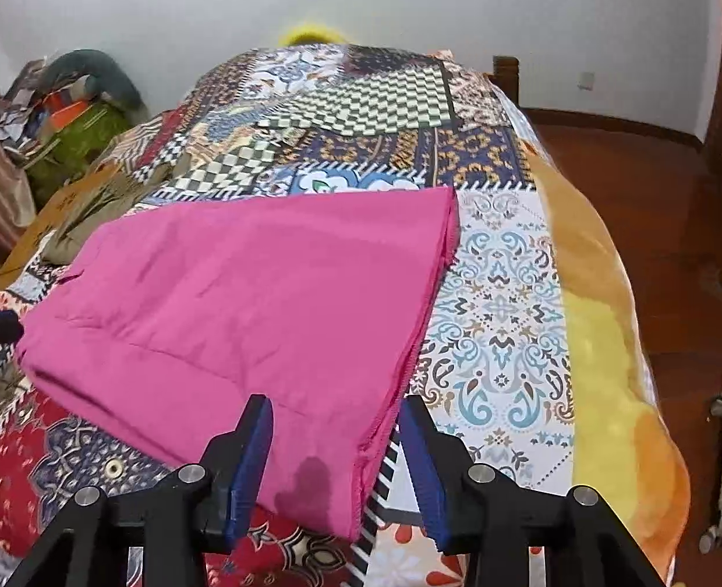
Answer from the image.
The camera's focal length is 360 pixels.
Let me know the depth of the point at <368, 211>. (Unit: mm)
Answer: 286 mm
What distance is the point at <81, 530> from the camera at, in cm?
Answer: 4.3 cm
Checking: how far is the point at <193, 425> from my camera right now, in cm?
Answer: 14.7 cm
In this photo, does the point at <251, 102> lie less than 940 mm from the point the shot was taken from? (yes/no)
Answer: Yes
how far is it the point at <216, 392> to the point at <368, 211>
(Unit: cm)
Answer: 18.4 cm
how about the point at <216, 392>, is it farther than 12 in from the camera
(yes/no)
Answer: No
